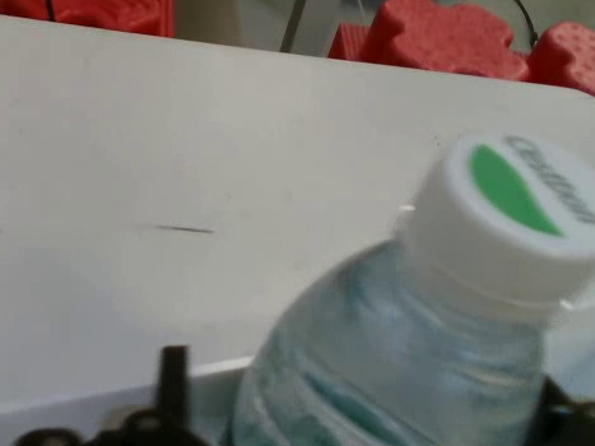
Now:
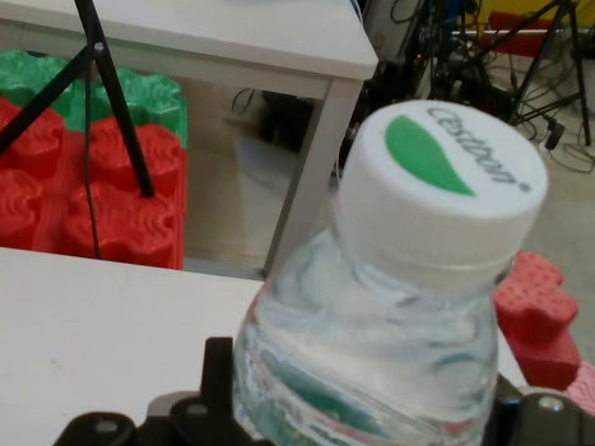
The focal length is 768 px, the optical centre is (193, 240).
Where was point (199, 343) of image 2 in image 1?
[204, 135]
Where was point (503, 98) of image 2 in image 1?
out of view
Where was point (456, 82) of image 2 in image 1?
out of view
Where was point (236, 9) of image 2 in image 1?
out of view
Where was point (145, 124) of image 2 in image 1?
out of view
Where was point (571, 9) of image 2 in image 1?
out of view
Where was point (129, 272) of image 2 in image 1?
[97, 39]
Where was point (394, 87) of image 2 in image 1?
out of view
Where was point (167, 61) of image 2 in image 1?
out of view
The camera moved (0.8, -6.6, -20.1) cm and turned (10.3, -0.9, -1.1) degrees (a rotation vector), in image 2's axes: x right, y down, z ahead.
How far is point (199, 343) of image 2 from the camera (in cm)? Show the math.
Same point in image 1: (204, 135)
Lens distortion: small
With the camera's turn undone = (204, 135) rotated by (-10.3, 0.9, 1.1) degrees = (217, 274)
Shift in y = 274 - 343 = -69 px
Pixels from centre = 274 - 240 = 34 px
Depth = (focal length * move down - pixels from centre * move ahead) / shift = (768 * (-6.6) - 34 * (-20.1)) / (-69) = (-5068.8 - (-683.4)) / (-69) = -4385.4 / (-69) = 63.6 cm
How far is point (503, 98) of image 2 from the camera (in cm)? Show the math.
Same point in image 1: out of view, so can't triangulate
Estimated depth ~ 238.4 cm
